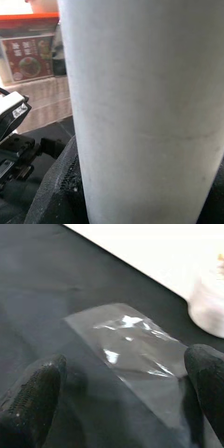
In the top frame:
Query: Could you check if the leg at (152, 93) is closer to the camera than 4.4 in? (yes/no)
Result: Yes
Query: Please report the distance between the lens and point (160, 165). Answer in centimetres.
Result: 5.3 cm, roughly.
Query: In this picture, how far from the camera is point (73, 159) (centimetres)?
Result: I'd say 7.1 cm.
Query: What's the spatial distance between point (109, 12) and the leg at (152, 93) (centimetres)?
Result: Straight line: 2.0 cm.
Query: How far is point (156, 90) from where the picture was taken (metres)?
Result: 0.044 m or so.
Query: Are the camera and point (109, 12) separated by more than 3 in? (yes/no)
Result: No
